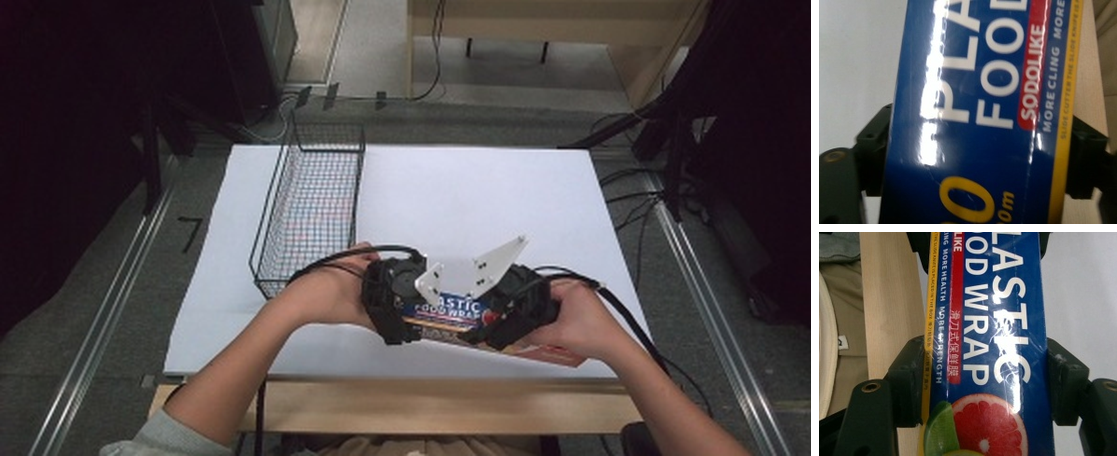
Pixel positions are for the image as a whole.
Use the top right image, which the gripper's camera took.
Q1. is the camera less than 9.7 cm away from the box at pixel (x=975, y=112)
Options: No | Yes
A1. Yes

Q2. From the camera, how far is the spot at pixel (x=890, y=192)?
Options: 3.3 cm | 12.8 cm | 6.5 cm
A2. 6.5 cm

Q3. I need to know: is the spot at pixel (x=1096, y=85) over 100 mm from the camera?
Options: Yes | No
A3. Yes

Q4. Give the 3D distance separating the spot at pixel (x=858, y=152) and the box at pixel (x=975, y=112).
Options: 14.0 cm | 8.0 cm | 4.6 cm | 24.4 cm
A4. 4.6 cm

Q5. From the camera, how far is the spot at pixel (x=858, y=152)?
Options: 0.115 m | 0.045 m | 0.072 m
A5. 0.072 m

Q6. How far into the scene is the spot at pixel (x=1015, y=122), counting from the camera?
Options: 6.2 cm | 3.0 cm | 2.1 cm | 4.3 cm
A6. 6.2 cm

